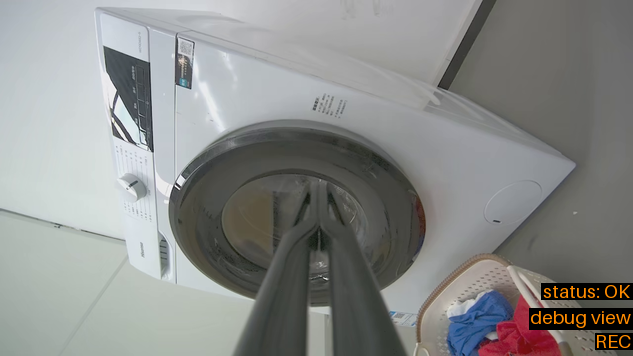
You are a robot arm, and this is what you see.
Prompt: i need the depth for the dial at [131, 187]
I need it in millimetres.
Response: 458 millimeters

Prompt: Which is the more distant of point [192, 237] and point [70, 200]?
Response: Point [70, 200]

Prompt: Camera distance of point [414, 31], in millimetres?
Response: 818 millimeters

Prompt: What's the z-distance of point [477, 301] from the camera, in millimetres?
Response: 485 millimeters

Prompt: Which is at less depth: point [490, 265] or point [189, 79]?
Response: Point [189, 79]

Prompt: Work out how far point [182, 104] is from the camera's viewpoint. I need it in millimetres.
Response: 371 millimeters

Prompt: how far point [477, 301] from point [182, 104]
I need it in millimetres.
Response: 657 millimeters

